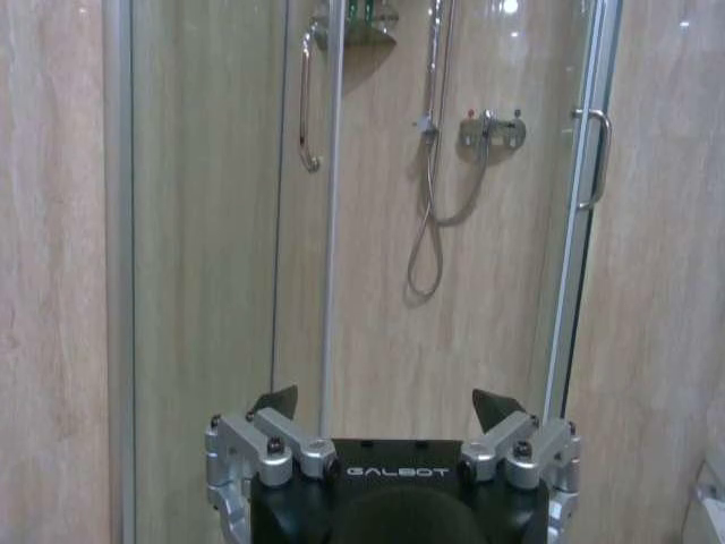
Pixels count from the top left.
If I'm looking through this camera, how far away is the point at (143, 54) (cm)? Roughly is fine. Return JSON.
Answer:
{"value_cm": 73}
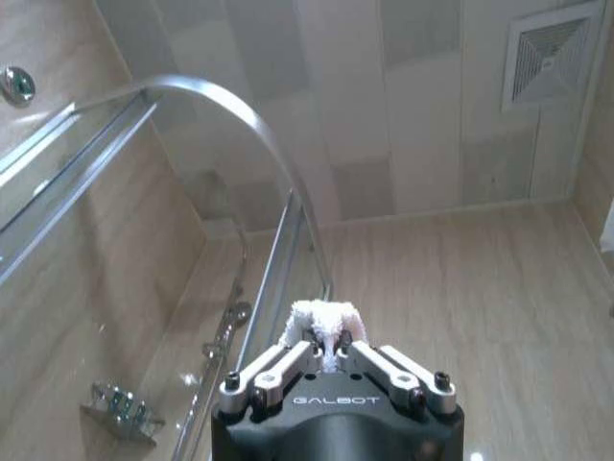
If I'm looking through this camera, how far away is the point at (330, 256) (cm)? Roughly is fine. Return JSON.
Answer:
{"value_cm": 162}
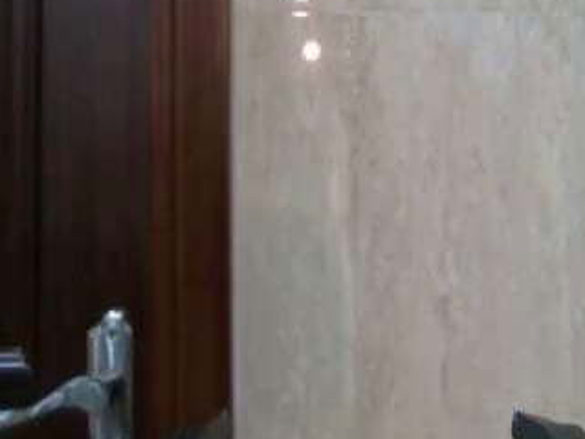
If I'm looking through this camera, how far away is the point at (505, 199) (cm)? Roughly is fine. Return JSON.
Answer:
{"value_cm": 42}
